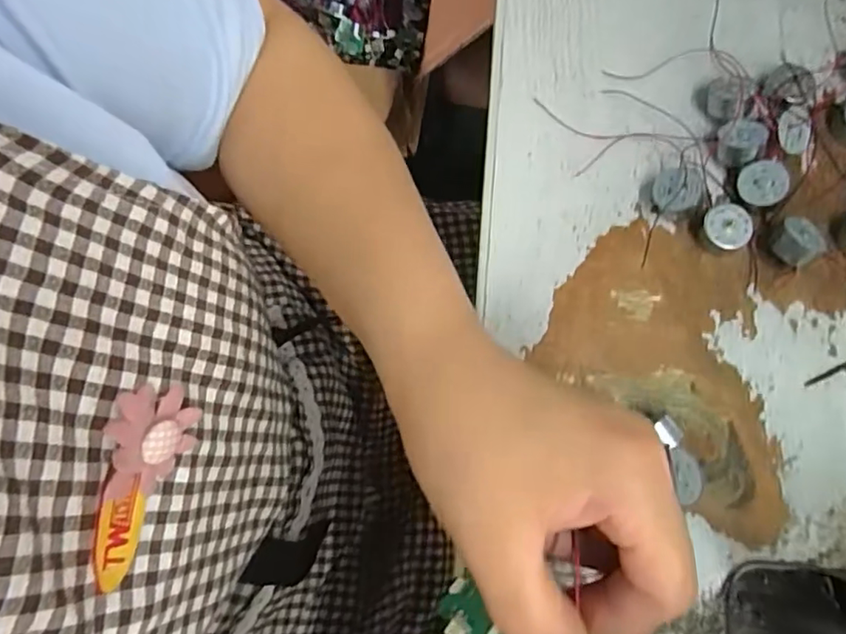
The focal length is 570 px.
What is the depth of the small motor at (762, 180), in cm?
29.1
